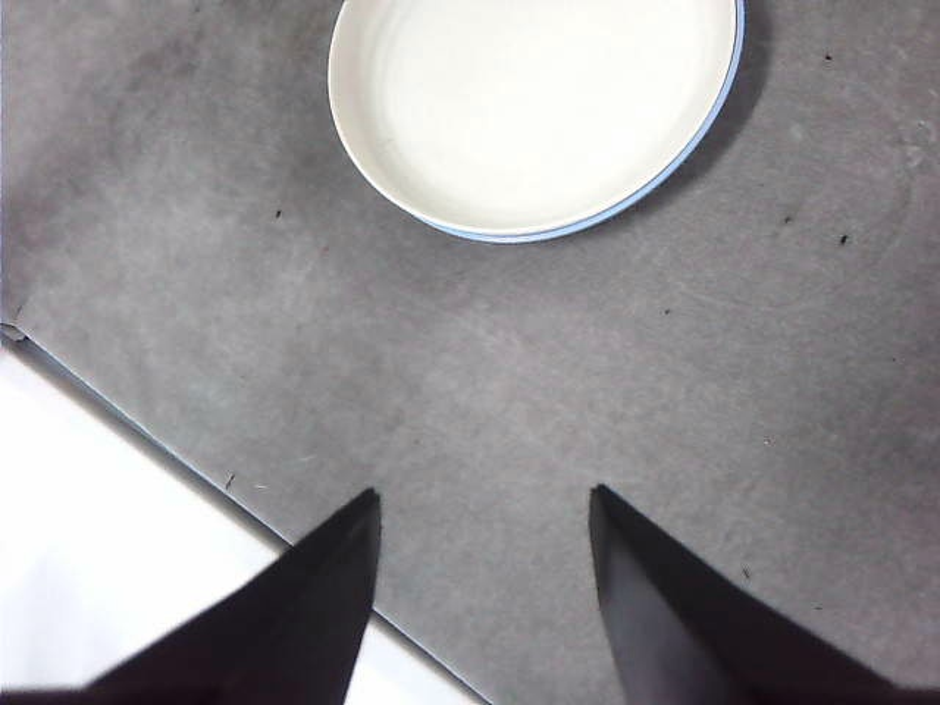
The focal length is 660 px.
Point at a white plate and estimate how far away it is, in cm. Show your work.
Location: (514, 121)
Edges: (335, 121), (711, 121)
Size in the image = 711 - 335 = 376 px
True size ~ 18.7 cm
Depth = focal length * true size / size in the image = 660 * 18.7 / 376 = 32.8 cm
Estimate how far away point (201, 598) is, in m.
0.357
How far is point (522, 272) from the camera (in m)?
0.336
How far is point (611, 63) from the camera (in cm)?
33.5
